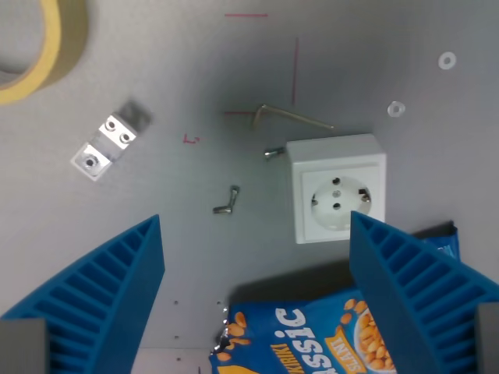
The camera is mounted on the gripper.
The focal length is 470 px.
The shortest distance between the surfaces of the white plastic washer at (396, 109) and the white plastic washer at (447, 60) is 3.3cm.
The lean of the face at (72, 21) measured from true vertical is 1°.
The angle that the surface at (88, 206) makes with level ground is 0°.
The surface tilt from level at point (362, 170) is 10°.
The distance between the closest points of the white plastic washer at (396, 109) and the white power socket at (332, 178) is 2.0cm.
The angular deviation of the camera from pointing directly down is 23°.
